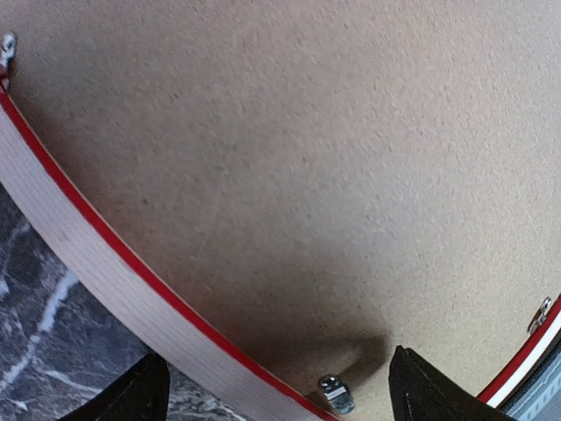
estimated depth of point (360, 187) (meters): 0.090
point (429, 187) or point (53, 97) nearer camera: point (53, 97)
point (149, 246) depth (from camera) (meters): 0.085
point (360, 187) → point (149, 246) length (meters): 0.067
true distance point (41, 312) to point (312, 75) (meters): 0.130
